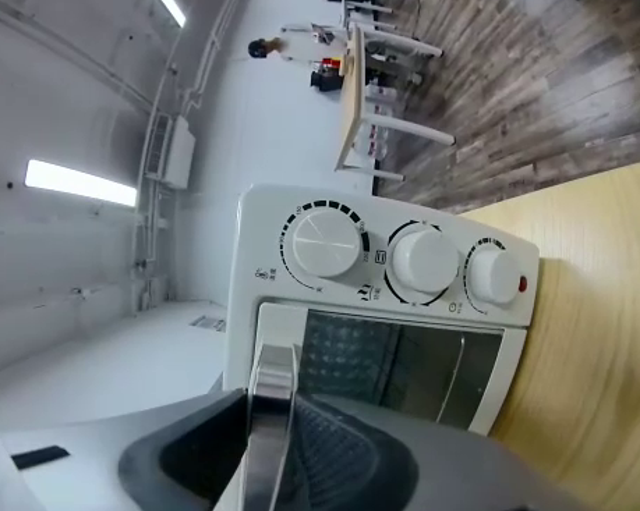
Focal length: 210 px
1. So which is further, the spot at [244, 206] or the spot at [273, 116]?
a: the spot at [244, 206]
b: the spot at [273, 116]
b
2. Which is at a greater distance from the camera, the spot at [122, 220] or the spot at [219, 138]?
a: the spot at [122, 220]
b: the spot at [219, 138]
b
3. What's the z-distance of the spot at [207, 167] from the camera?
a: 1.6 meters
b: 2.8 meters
b
